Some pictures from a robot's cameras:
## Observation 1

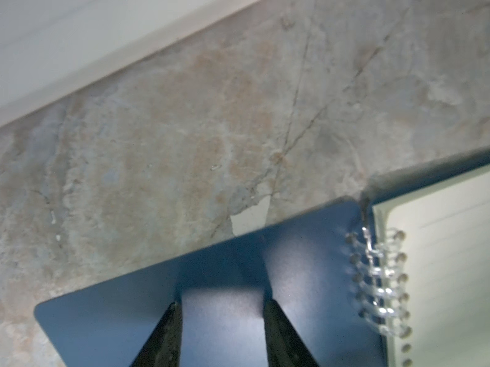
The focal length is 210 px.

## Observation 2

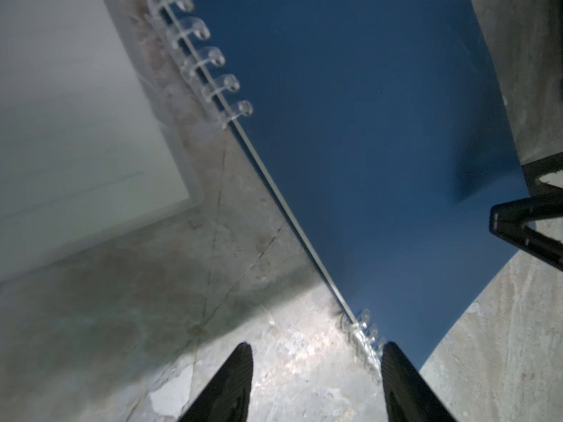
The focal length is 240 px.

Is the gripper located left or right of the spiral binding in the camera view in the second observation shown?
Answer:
Right.
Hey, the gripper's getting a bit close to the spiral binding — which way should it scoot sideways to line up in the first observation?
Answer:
Right.
